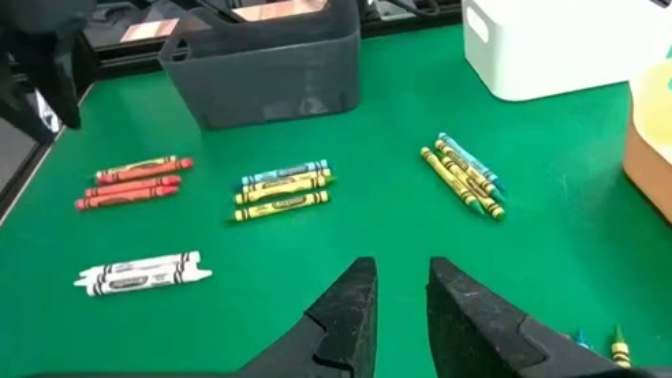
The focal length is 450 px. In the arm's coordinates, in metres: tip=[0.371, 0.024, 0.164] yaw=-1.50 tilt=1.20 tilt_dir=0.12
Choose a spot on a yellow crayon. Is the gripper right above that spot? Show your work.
Yellow crayon: pixel (310, 198)
Spot straight below the gripper: below the picture
Gap right in the picture ≈ -0.077 m
Gap up in the picture ≈ 0.214 m
Picture right, in the arm's axes = (cos(yaw), sin(yaw)) = (cos(-1.50), sin(-1.50)) = (0.071, -0.997)
Picture up, in the arm's axes = (-sin(yaw), cos(yaw)) = (0.997, 0.071)
Move = gap right * picture right + gap up * picture up = -0.077 * (0.071, -0.997) + 0.214 * (0.997, 0.071) = (0.208, 0.092) m
Goal = tip + move = (0.371, 0.024) + (0.208, 0.092) = (0.579, 0.116) m
Distance to move = sqrt(0.208^2 + 0.092^2) = 0.227 m
Lined up (within 0.02 m)? 0.227 >= 0.02, so no
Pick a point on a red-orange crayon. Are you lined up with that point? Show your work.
Red-orange crayon: pixel (138, 195)
Spot straight below the gripper: below the picture
Gap right in the picture ≈ -0.237 m
Gap up in the picture ≈ 0.237 m
Picture right, in the arm's axes = (cos(yaw), sin(yaw)) = (cos(-1.50), sin(-1.50)) = (0.071, -0.997)
Picture up, in the arm's axes = (-sin(yaw), cos(yaw)) = (0.997, 0.071)
Move = gap right * picture right + gap up * picture up = -0.237 * (0.071, -0.997) + 0.237 * (0.997, 0.071) = (0.219, 0.253) m
Goal = tip + move = (0.371, 0.024) + (0.219, 0.253) = (0.590, 0.277) m
Distance to move = sqrt(0.219^2 + 0.253^2) = 0.335 m
Lined up (within 0.02 m)? 0.335 >= 0.02, so no
